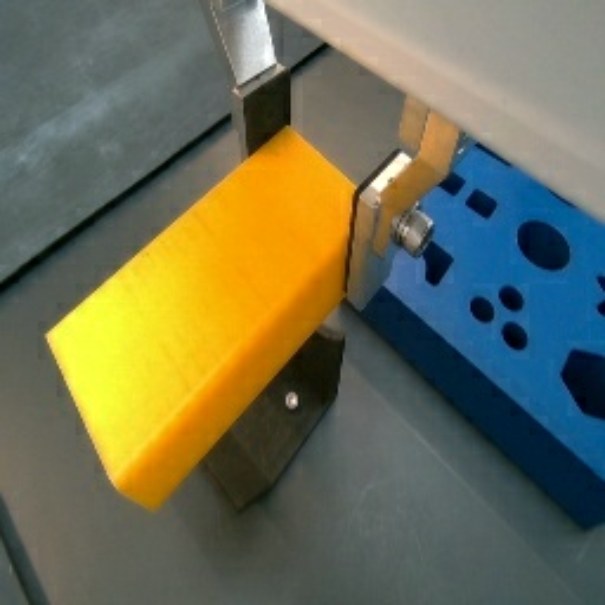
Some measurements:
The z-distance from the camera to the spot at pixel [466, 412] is 29 cm.
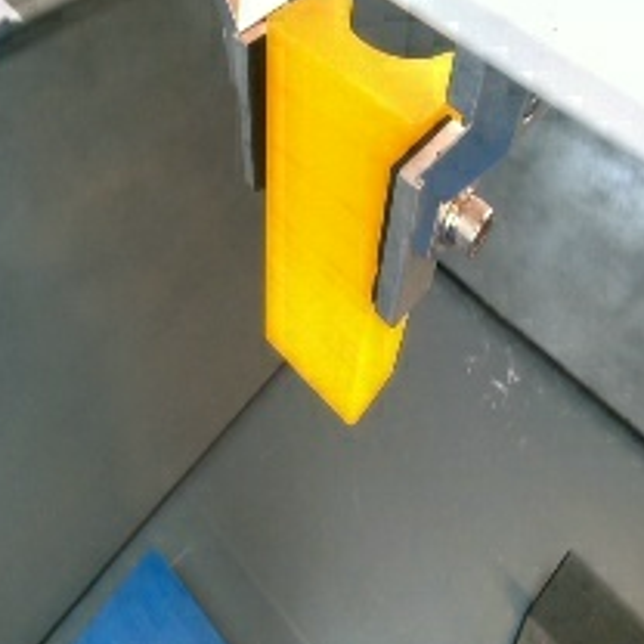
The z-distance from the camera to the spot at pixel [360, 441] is 35 cm.
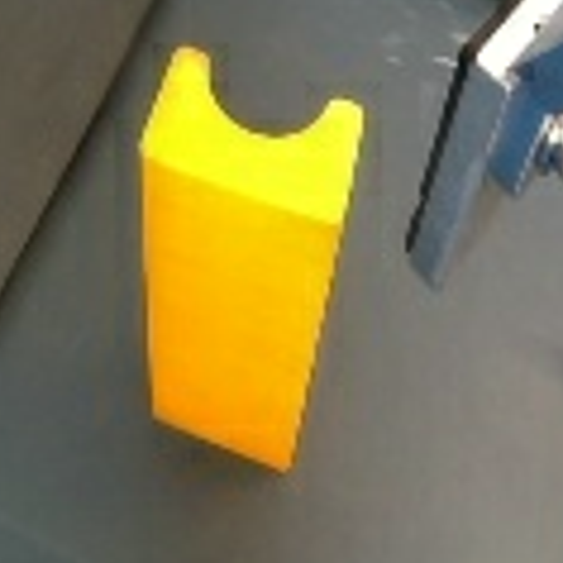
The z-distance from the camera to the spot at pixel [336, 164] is 17 cm.
